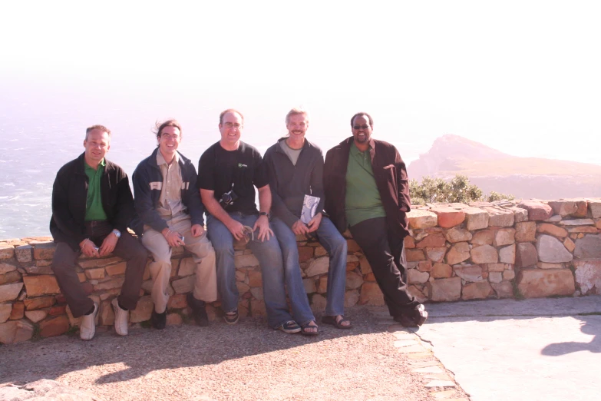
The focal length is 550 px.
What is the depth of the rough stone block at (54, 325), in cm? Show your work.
Endpoints: (38, 331), (69, 323)
True span ~ 25.4 cm
Apparent span = sqrt((69 - 38)**2 + (331 - 323)**2) = 32 px
Distance from the camera = focal length * true span / apparent span = 550 * 25.4 / 32 = 436.6 cm
